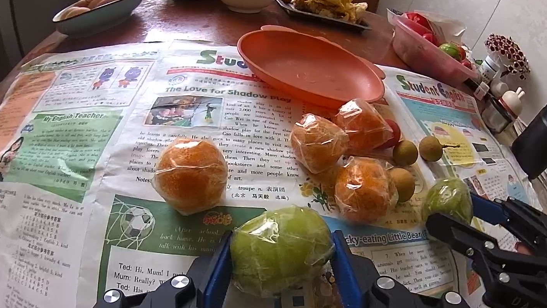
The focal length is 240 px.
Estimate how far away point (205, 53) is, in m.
0.23
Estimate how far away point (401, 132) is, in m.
0.23
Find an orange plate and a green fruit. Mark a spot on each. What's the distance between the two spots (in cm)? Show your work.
Orange plate: pixel (310, 68), depth ≈ 25.0 cm
Green fruit: pixel (278, 250), depth ≈ 9.3 cm
Difference in the image plane ≈ 16.0 cm
Depth difference = 25.0 − 9.3 = 15.7 cm
Total distance = √(difference in the image plane² + depth difference²) = √(16.0² + 15.7²) = 22.4 cm
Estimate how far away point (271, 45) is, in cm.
24.6
